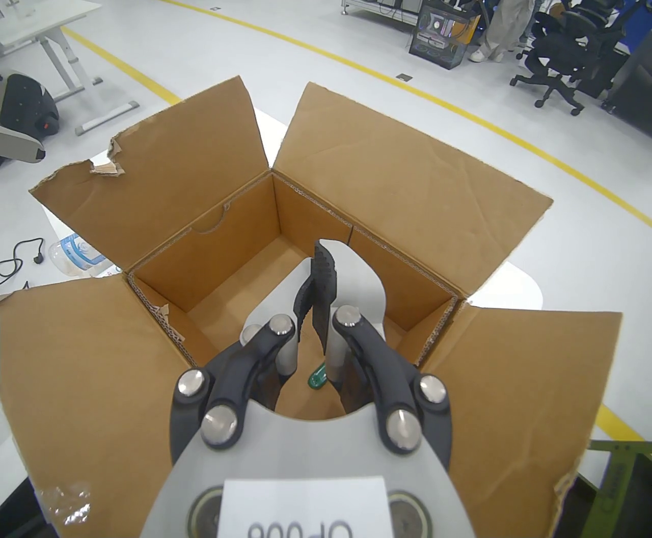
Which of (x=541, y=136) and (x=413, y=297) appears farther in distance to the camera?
(x=541, y=136)

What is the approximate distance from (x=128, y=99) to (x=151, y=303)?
2.360m

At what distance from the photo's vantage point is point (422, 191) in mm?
262

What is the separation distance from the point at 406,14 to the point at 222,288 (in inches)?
130.45

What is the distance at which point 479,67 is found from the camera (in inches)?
82.30

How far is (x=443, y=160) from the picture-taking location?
248 mm

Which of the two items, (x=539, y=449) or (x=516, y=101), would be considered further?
(x=516, y=101)

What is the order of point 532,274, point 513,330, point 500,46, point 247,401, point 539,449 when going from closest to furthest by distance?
point 247,401, point 539,449, point 513,330, point 532,274, point 500,46

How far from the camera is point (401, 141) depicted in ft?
0.877

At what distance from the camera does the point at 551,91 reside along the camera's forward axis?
5.837 ft

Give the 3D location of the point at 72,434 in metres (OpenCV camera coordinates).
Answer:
(-0.168, 0.122, 0.158)

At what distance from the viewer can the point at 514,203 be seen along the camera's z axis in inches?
8.68

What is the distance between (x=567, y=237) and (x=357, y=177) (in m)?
1.612

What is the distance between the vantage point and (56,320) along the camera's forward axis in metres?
0.202

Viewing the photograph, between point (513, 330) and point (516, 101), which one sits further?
point (516, 101)

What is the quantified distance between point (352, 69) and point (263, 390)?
2.591 metres

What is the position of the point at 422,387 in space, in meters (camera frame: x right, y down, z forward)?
(0.030, 0.035, 0.066)

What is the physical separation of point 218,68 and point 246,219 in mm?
2406

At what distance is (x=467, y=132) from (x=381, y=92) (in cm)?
71.8

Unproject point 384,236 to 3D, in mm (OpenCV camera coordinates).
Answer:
(83, -28, 288)

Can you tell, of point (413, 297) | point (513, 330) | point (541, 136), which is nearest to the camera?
point (513, 330)

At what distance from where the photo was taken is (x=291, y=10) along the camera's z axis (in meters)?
2.735

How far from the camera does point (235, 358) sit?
74 millimetres
